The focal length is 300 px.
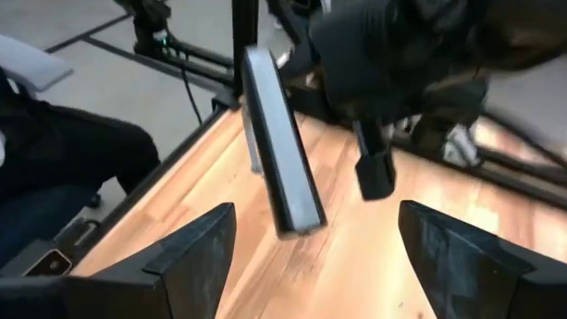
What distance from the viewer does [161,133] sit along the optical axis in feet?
5.175

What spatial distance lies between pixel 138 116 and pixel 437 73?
1.746 m

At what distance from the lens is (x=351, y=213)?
0.445m

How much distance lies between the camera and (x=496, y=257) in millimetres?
65

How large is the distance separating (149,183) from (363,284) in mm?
338

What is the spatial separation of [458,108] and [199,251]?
46.3 cm

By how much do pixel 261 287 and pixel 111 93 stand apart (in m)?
1.798

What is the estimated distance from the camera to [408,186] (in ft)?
1.600

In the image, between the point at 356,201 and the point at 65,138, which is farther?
the point at 65,138

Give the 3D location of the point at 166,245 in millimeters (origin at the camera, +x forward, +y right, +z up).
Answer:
(71, -28, -20)

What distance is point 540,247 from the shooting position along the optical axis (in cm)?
43.0

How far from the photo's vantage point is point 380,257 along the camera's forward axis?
401 mm

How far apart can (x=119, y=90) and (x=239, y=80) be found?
1.515 meters

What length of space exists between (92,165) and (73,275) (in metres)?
0.473

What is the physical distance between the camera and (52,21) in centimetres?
224.9

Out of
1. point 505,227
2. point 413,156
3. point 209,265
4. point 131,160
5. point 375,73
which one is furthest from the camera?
point 131,160

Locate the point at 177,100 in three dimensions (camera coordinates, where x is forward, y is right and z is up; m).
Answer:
(1.774, -0.628, 0.349)

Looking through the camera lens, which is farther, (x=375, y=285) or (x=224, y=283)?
(x=375, y=285)

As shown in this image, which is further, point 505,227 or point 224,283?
point 505,227

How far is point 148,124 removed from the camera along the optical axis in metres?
1.618

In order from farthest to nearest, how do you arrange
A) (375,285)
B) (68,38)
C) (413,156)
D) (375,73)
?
(68,38), (413,156), (375,285), (375,73)

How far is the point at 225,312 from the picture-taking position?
1.120 ft

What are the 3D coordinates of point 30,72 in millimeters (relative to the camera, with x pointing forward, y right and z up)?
(646, -544, 187)
